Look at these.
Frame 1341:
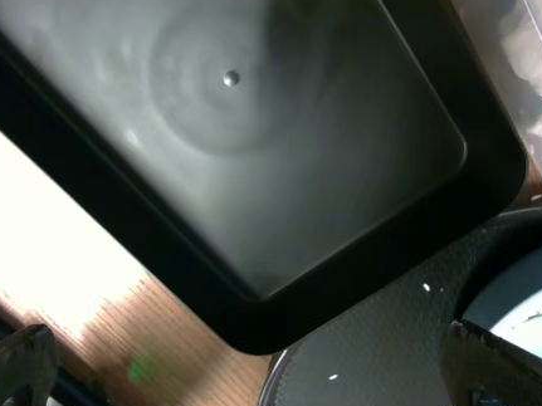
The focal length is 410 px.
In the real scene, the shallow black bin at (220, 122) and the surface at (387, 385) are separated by 231mm, point to point.
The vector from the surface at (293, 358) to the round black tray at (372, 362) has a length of 58mm.
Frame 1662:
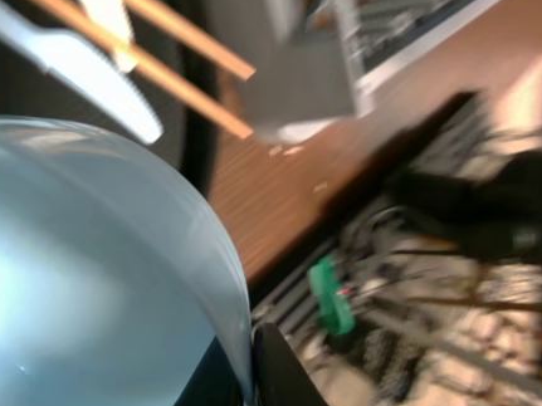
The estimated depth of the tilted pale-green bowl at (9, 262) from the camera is 119mm.
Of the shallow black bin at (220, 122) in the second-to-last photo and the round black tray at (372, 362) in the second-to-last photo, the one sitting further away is the round black tray.
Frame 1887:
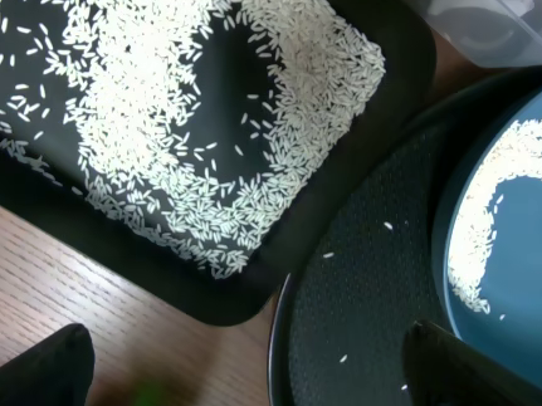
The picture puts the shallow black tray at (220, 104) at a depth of 232mm.
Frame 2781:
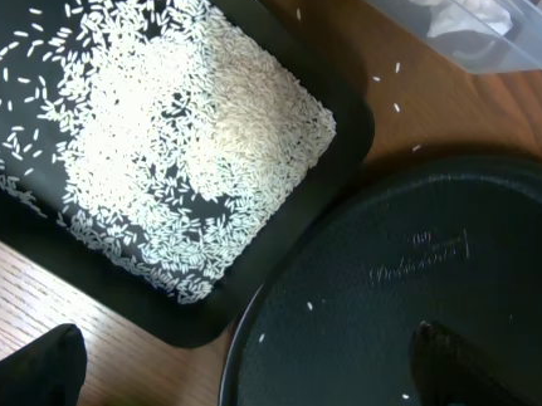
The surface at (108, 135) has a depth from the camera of 250mm.
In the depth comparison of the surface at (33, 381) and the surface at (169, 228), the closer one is the surface at (33, 381).
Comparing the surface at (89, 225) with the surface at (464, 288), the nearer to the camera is the surface at (89, 225).
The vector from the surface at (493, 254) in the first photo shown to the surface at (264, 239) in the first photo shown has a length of 148mm.
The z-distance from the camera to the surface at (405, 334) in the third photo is 281mm.
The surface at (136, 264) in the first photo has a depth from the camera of 262mm.
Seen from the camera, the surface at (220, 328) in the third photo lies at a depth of 268mm.
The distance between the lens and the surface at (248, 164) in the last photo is 274mm.
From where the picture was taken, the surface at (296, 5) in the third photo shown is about 225mm away.
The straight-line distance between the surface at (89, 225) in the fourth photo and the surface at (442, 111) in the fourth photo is 257mm.
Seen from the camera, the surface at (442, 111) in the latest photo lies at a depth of 300mm.
